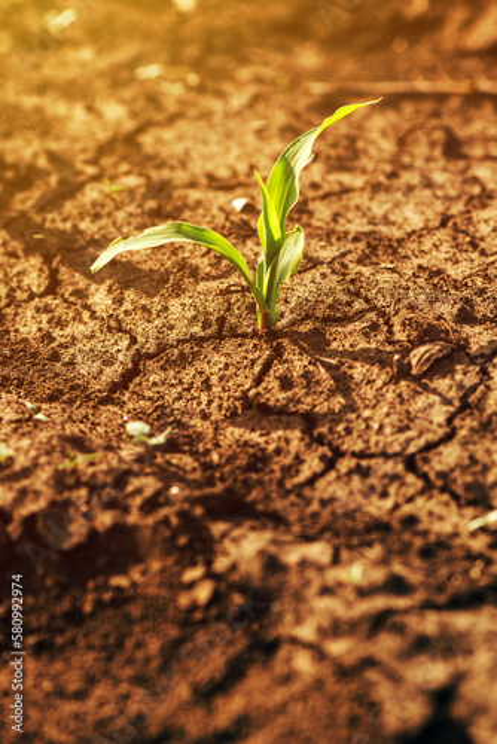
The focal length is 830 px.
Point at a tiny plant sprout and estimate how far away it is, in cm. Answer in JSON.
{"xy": [267, 226], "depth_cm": 31.1}
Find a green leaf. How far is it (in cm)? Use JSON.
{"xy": [182, 235], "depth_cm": 30.3}
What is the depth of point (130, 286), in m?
0.37
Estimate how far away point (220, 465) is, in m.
0.30
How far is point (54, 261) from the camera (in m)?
0.39
